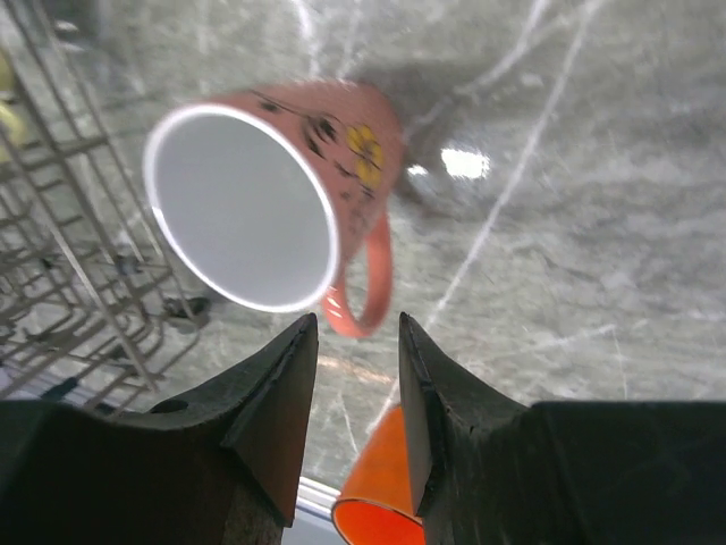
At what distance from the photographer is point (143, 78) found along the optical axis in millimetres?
274

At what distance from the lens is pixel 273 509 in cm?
9.2

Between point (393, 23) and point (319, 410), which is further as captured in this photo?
point (319, 410)

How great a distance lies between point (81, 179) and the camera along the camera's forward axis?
355 millimetres

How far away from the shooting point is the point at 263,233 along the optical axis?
0.188m

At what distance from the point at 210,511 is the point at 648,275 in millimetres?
219

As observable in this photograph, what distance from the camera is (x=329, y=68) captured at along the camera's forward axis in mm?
223

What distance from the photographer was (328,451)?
42.4 cm

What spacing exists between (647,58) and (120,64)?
0.940ft

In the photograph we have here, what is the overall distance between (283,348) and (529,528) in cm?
8.4

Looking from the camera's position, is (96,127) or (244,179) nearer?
(244,179)

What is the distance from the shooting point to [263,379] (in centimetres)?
9.1

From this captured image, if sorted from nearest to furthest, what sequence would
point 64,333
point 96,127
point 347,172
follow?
point 347,172 → point 96,127 → point 64,333

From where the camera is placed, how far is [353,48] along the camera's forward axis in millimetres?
213

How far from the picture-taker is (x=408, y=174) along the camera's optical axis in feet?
0.774

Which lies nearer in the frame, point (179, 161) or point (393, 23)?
point (179, 161)

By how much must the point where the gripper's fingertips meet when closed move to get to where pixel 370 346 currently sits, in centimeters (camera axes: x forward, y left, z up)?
(17.1, -0.5, -3.6)

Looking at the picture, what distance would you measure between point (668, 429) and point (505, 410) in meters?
0.042

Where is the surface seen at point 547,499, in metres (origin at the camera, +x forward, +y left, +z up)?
(0.031, -0.013, -0.016)

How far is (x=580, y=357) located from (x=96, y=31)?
13.66 inches

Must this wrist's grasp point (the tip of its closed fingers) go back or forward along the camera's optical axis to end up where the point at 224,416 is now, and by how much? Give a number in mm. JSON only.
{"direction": "back", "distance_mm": 81}

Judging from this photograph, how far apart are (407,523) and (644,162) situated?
28.5 cm

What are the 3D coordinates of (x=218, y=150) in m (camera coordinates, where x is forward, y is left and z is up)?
(0.166, 0.057, 0.045)

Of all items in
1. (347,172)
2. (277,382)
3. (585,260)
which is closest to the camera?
(277,382)

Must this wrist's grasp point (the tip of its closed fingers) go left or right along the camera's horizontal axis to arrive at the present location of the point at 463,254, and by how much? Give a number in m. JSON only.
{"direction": "right", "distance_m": 0.057}

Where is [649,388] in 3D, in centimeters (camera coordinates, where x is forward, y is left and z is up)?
(24.6, -15.5, -6.6)

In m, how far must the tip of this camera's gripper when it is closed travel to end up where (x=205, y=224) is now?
0.078
